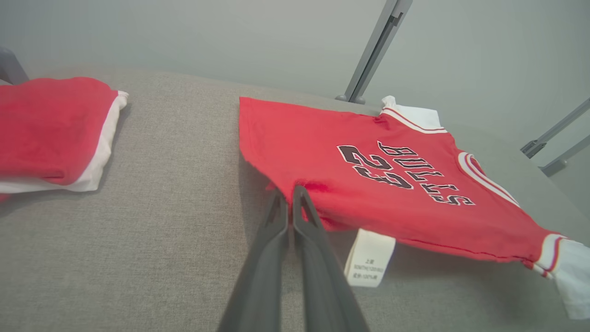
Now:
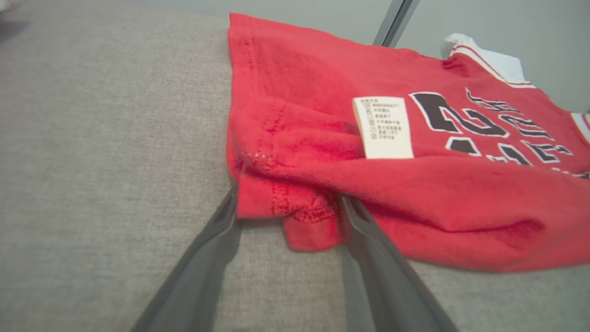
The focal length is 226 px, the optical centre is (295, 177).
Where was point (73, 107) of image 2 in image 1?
[173, 161]
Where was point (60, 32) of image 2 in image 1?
[151, 114]
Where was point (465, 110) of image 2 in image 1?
[371, 155]
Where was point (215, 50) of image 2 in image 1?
[232, 122]
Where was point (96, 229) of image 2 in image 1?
[193, 212]
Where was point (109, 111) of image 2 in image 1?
[188, 163]
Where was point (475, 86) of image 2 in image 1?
[390, 137]
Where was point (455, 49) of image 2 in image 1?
[383, 109]
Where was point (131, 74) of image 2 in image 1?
[193, 142]
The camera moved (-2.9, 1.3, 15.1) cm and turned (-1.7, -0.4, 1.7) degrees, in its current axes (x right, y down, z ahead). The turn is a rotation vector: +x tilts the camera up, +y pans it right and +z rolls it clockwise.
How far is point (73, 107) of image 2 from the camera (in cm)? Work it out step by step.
Same point in image 1: (173, 161)
Lens distortion: too large to triangulate
Estimated depth ≈ 10.6 cm
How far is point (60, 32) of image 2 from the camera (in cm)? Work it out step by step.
Same point in image 1: (151, 114)
Lens distortion: too large to triangulate
Estimated depth ≈ 14.4 cm
